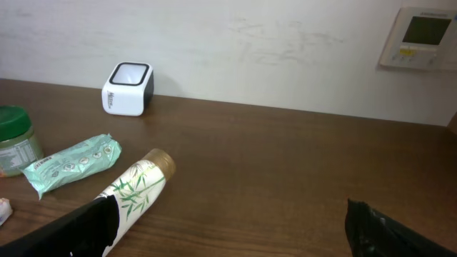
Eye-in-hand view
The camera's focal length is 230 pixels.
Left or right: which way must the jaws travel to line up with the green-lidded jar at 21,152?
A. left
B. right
A
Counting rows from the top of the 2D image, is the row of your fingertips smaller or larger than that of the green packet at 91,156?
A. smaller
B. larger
B
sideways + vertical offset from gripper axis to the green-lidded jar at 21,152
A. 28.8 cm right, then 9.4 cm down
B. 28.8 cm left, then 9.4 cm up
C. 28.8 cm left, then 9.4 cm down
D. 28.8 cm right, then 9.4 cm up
C
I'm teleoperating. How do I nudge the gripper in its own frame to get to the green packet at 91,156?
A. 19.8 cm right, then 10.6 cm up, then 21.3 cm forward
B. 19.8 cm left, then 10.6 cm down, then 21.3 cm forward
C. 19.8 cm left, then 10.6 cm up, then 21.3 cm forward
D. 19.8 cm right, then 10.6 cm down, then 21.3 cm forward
B
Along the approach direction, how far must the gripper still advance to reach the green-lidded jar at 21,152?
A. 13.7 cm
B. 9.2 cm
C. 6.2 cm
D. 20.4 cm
D
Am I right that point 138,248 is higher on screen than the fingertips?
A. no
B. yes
A
